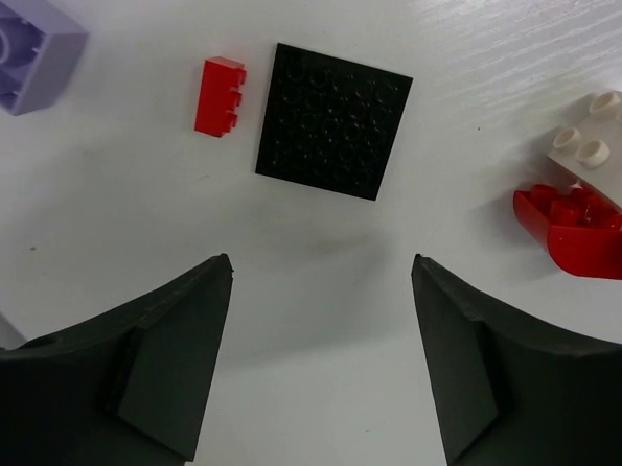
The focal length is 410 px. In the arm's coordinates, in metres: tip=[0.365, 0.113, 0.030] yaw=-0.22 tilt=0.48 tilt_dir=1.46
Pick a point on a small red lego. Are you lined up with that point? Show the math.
Small red lego: pixel (224, 74)
Where the gripper would land: (325, 237)
Gap right in the picture ≈ -0.029 m
Gap up in the picture ≈ 0.066 m
Picture right, in the arm's axes = (cos(yaw), sin(yaw)) = (cos(-0.22), sin(-0.22)) = (0.976, -0.218)
Picture up, in the arm's axes = (-sin(yaw), cos(yaw)) = (0.218, 0.976)
Move = gap right · picture right + gap up · picture up = -0.029 · (0.976, -0.218) + 0.066 · (0.218, 0.976) = (-0.014, 0.071) m
New position = tip + move = (0.365, 0.113) + (-0.014, 0.071) = (0.351, 0.184) m
Length of the move = √((-0.014)² + 0.071²) = 0.072 m
Lined up (within 0.02 m)? 0.072 ≥ 0.02, so no
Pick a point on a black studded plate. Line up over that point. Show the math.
Black studded plate: pixel (332, 113)
Where the gripper would land: (325, 237)
Gap right in the picture ≈ 0.005 m
Gap up in the picture ≈ 0.052 m
Picture right, in the arm's axes = (cos(yaw), sin(yaw)) = (cos(-0.22), sin(-0.22)) = (0.976, -0.218)
Picture up, in the arm's axes = (-sin(yaw), cos(yaw)) = (0.218, 0.976)
Move = gap right · picture right + gap up · picture up = 0.005 · (0.976, -0.218) + 0.052 · (0.218, 0.976) = (0.016, 0.050) m
New position = tip + move = (0.365, 0.113) + (0.016, 0.050) = (0.381, 0.163) m
Length of the move = √(0.016² + 0.050²) = 0.052 m
Lined up before moving (within 0.02 m)? 0.052 ≥ 0.02, so no
